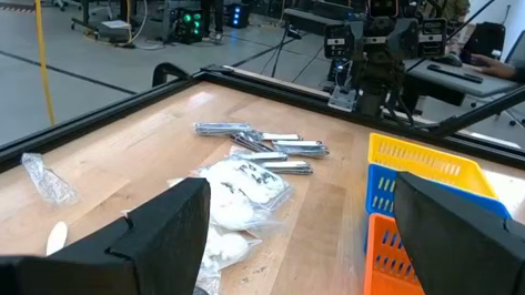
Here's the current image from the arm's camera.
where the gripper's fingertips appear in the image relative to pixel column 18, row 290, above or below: above
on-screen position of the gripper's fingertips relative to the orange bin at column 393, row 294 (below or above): above
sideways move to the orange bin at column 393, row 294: 10.5 centimetres right
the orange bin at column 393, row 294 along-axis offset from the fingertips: 15.8 centimetres
